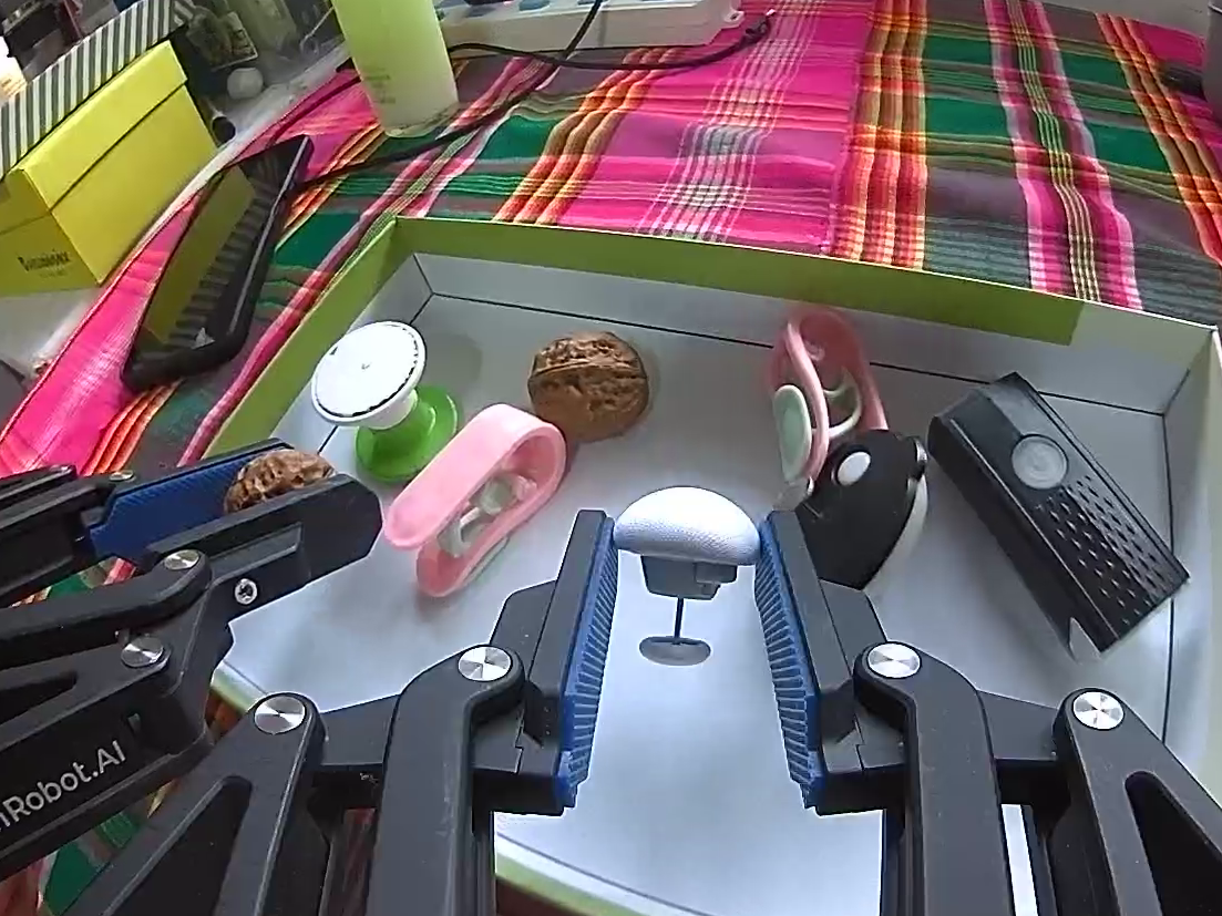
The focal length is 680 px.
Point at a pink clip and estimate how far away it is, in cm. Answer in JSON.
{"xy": [502, 466], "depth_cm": 15.7}
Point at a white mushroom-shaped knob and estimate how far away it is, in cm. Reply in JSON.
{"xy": [692, 541], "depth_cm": 10.9}
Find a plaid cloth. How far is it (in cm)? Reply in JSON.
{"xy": [1013, 141], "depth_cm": 24.1}
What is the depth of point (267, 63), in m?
0.45
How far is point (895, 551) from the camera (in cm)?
11.5
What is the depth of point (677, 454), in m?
0.17
